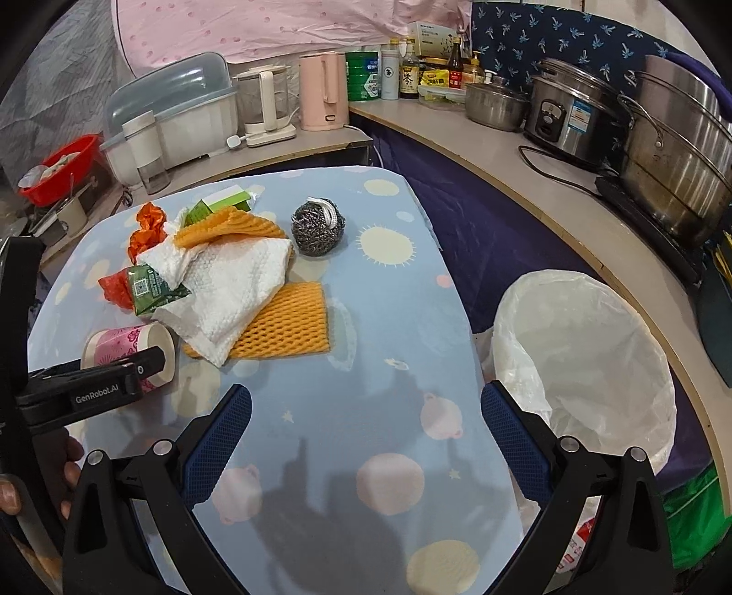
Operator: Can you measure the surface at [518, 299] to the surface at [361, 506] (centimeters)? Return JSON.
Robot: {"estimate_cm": 21.2}
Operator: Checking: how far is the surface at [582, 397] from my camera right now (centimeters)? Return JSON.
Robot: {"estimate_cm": 30.9}
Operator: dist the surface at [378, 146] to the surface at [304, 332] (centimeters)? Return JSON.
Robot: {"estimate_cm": 74.9}
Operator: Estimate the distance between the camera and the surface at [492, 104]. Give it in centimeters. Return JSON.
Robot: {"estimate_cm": 55.0}
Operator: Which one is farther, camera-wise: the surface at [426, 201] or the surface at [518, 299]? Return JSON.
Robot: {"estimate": "surface at [426, 201]"}
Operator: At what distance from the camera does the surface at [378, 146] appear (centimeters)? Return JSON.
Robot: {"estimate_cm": 76.5}
